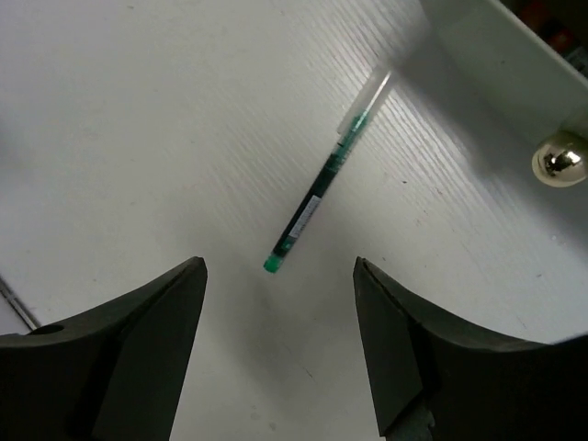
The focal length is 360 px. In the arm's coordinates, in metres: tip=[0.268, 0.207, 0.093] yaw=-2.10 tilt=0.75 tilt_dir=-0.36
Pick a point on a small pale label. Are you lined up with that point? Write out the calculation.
Small pale label: pixel (308, 213)
Where the gripper would land if it went straight down: (305, 232)
Gap right in the image ≈ 0.002 m
Gap up in the image ≈ 0.013 m
Image right, in the arm's axes = (cos(yaw), sin(yaw)) = (cos(-2.10), sin(-2.10)) = (-0.505, -0.863)
Image up, in the arm's axes = (-sin(yaw), cos(yaw)) = (0.863, -0.505)
Move = gap right × image right + gap up × image up = 0.002 × (-0.505, -0.863) + 0.013 × (0.863, -0.505) = (0.010, -0.008) m
Target = tip + move = (0.268, 0.207) + (0.010, -0.008) = (0.278, 0.199) m
Distance to move = √(0.010² + (-0.008)²) = 0.013 m
Lined up (within 0.02 m)? 0.013 < 0.02, so yes
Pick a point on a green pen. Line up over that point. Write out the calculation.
Green pen: pixel (317, 197)
Where the gripper would land if it went straight down: (305, 232)
Gap right in the image ≈ 0.007 m
Gap up in the image ≈ 0.023 m
Image right, in the arm's axes = (cos(yaw), sin(yaw)) = (cos(-2.10), sin(-2.10)) = (-0.505, -0.863)
Image up, in the arm's axes = (-sin(yaw), cos(yaw)) = (0.863, -0.505)
Move = gap right × image right + gap up × image up = 0.007 × (-0.505, -0.863) + 0.023 × (0.863, -0.505) = (0.016, -0.018) m
Target = tip + move = (0.268, 0.207) + (0.016, -0.018) = (0.284, 0.189) m
Distance to move = √(0.016² + (-0.018)²) = 0.024 m
Lined up before moving (within 0.02 m)? 0.024 ≥ 0.02, so no
